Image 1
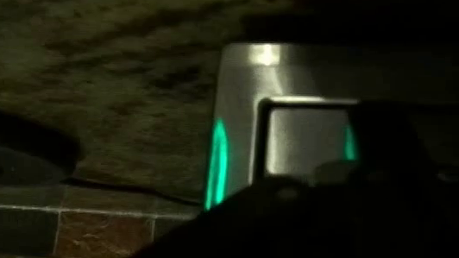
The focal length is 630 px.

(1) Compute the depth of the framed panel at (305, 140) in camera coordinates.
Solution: 7.5 inches
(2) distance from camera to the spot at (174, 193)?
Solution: 20.8 inches
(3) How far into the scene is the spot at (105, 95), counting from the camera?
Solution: 12.0 inches
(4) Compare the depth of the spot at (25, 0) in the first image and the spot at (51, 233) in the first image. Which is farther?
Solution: the spot at (51, 233) in the first image
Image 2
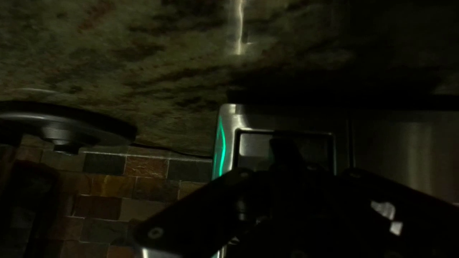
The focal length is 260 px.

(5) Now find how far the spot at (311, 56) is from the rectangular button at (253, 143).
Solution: 2.9 inches
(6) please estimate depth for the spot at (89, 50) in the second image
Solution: 6.3 inches
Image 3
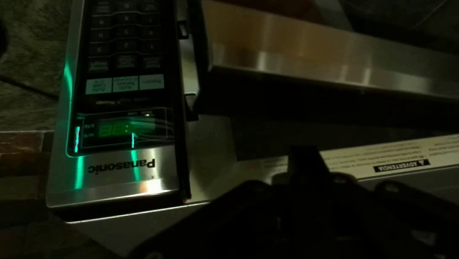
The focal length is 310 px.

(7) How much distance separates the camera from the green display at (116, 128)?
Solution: 9.5 inches
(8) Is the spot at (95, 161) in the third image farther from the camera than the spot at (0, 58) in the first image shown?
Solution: no
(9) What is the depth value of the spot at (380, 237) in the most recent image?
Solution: 3.3 inches
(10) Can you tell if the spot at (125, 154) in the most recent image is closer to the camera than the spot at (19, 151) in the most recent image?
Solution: yes
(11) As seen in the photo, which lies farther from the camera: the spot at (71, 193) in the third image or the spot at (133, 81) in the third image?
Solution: the spot at (133, 81) in the third image
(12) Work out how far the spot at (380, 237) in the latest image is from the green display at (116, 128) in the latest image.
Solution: 8.1 inches
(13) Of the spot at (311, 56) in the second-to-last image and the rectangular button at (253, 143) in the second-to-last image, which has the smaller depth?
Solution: the spot at (311, 56) in the second-to-last image
